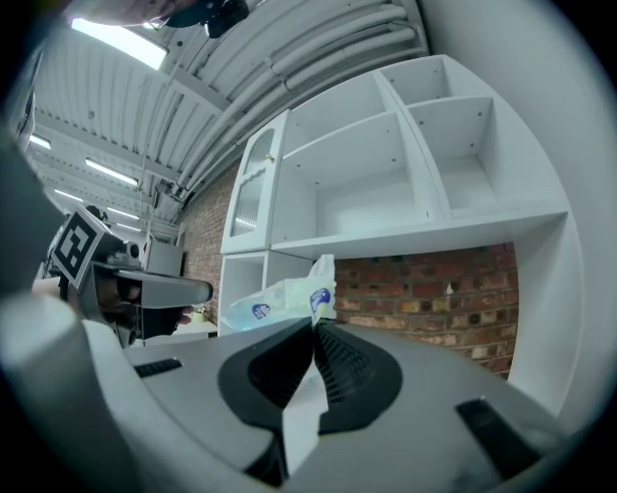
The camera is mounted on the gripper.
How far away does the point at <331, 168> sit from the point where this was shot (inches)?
20.2 inches
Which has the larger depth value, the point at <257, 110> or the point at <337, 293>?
the point at <257, 110>
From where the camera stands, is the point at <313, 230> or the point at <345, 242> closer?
the point at <345, 242>
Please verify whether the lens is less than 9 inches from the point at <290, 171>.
no
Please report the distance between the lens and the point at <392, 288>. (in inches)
19.1 inches
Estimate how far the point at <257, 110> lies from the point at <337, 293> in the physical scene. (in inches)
58.6 inches
